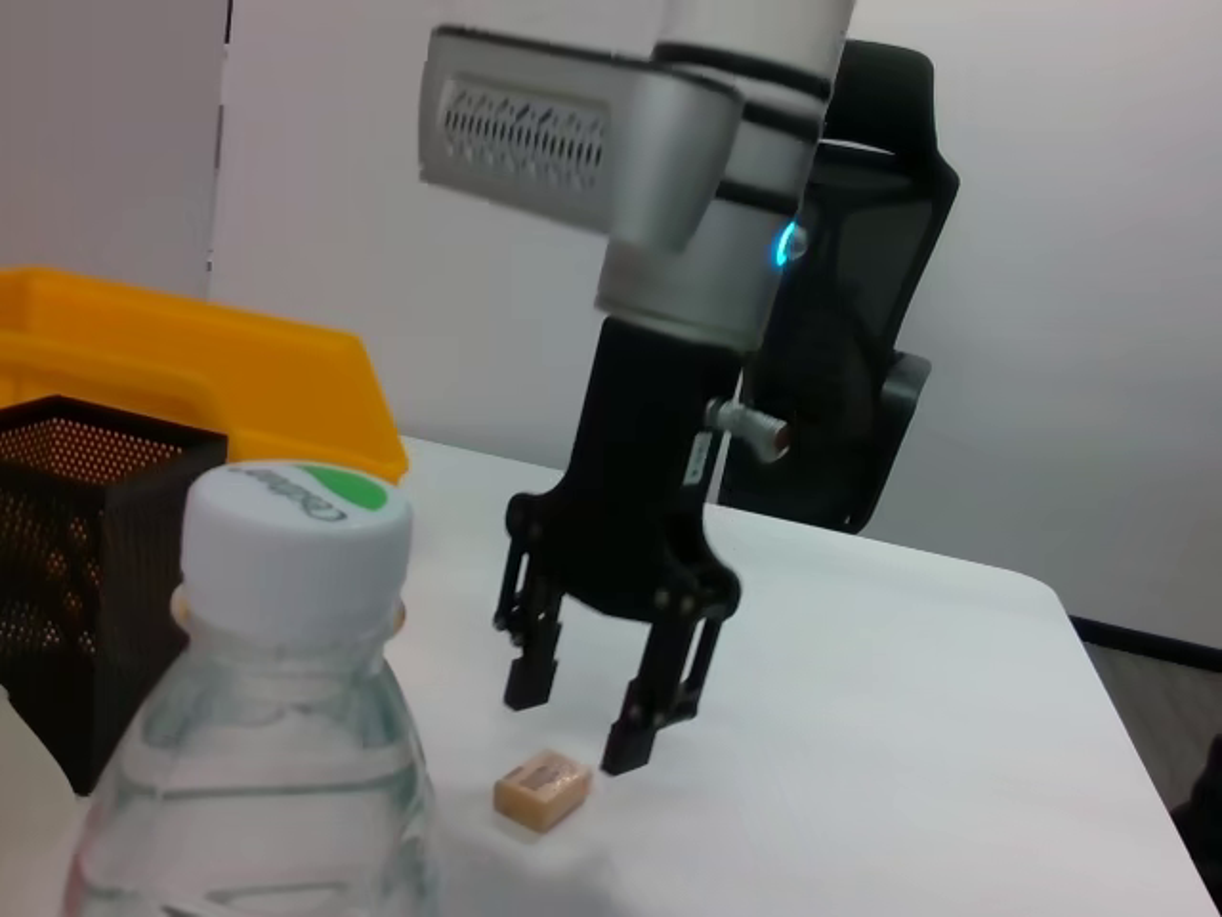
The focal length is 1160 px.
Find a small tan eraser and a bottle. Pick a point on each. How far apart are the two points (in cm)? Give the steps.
Small tan eraser: pixel (541, 791), depth ≈ 40.9 cm
Bottle: pixel (264, 791), depth ≈ 16.7 cm
Offset in the image plane ≈ 7.4 cm
Depth offset = 40.9 - 16.7 = 24.2 cm
Straight-line distance = √(offset in the image plane² + depth offset²) = √(7.4² + 24.2²) = 25.3 cm
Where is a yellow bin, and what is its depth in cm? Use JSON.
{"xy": [291, 390], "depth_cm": 57.9}
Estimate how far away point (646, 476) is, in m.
0.342
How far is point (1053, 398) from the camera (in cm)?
234.1
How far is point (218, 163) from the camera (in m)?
0.826
